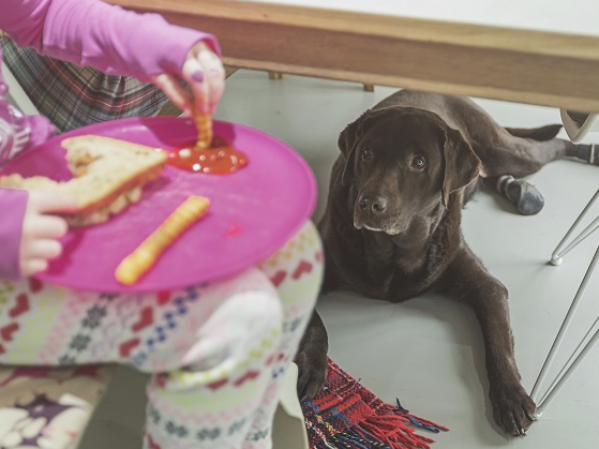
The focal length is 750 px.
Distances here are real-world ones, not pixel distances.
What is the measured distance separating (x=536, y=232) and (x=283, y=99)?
106cm

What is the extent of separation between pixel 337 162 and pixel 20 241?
126 centimetres

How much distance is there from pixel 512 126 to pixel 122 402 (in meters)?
1.76

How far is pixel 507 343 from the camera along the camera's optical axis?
61.6 inches

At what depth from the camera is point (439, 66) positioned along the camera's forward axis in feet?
2.93

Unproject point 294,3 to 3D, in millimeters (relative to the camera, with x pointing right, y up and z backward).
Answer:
(-6, 265, -898)

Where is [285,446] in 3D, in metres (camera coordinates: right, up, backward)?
(-0.02, -0.35, -1.19)

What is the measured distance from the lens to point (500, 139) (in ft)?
6.97

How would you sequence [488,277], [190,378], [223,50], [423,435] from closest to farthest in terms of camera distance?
[190,378]
[223,50]
[423,435]
[488,277]

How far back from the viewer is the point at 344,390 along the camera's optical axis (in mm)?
1523

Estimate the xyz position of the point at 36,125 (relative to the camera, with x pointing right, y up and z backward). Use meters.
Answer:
(-0.36, 0.14, -1.05)

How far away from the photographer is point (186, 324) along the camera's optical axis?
0.79m

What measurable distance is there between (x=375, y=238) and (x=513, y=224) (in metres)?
0.53

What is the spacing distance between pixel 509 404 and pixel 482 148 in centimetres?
90

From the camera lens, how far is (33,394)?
82cm

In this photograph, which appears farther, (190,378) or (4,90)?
(4,90)

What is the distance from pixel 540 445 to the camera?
140cm

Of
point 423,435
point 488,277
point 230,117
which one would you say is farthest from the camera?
point 230,117

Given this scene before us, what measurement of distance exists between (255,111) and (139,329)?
1819 millimetres

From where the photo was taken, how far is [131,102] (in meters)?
1.77

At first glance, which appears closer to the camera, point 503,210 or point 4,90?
point 4,90

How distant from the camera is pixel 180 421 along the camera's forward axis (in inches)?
32.1

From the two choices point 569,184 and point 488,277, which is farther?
point 569,184
